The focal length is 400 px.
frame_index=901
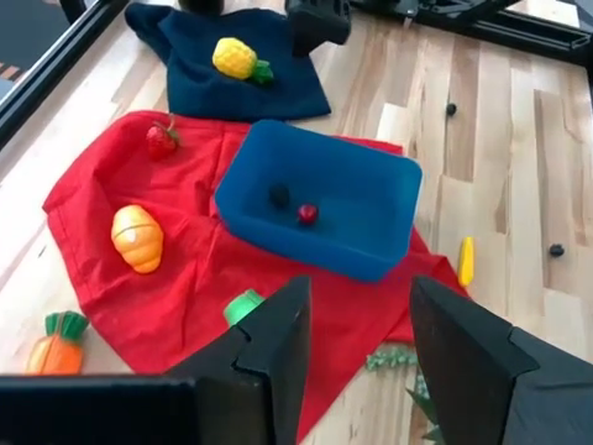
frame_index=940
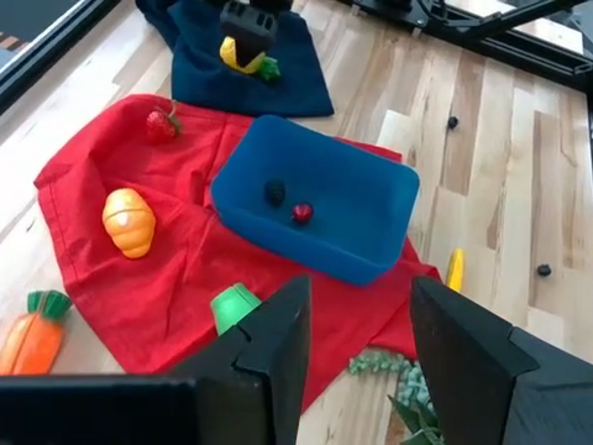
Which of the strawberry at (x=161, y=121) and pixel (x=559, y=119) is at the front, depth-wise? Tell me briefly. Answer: The nearer one is the strawberry at (x=161, y=121).
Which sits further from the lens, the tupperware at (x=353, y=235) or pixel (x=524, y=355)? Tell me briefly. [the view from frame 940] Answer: My answer is the tupperware at (x=353, y=235).
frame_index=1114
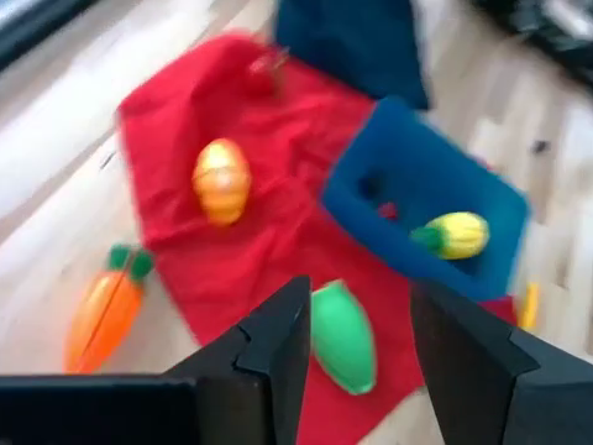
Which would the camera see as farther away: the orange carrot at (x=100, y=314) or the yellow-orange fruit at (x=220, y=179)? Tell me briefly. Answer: The yellow-orange fruit, it's more distant.
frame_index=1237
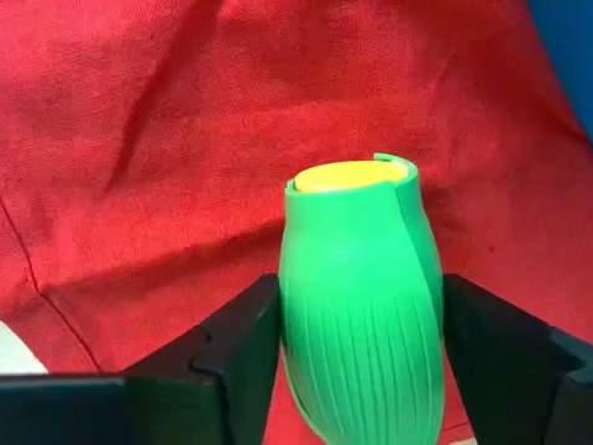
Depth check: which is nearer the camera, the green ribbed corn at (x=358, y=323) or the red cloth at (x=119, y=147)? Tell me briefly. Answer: The green ribbed corn is nearer.
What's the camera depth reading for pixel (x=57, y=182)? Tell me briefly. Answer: Roughly 115 millimeters from the viewpoint.
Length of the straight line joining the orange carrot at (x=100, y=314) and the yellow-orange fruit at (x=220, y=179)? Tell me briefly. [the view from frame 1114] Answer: Around 131 millimeters, point to point.
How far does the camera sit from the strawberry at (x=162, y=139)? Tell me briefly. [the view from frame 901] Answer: 468 millimeters from the camera.
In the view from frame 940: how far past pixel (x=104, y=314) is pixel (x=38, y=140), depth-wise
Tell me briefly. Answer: 87 millimeters, approximately.
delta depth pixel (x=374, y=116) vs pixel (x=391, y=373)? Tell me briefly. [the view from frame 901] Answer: 169 millimeters farther.
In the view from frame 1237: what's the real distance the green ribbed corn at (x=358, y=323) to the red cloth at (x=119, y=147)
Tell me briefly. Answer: roughly 79 millimeters
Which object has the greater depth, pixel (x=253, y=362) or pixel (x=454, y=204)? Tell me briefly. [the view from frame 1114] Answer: The farther one is pixel (x=454, y=204).
